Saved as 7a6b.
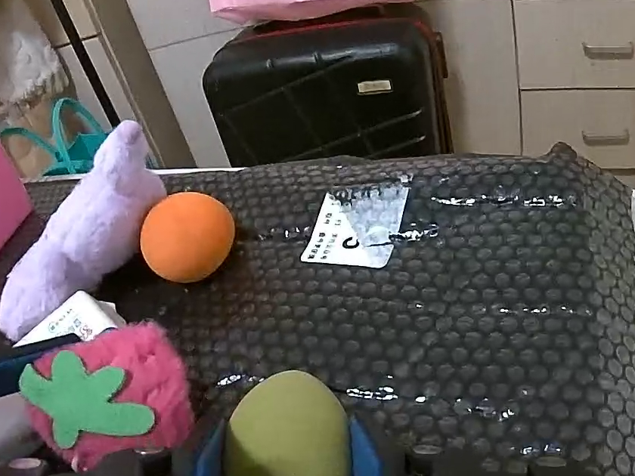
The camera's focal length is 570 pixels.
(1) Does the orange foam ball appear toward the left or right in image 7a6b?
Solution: left
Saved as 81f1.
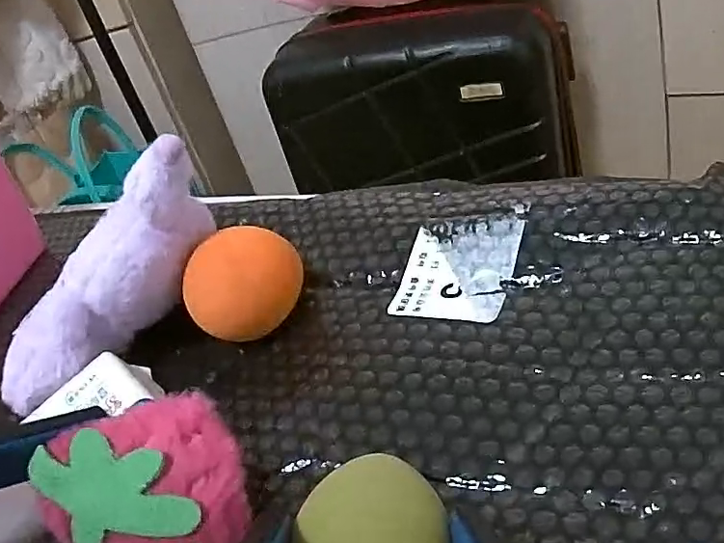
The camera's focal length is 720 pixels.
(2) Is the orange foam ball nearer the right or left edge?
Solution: left
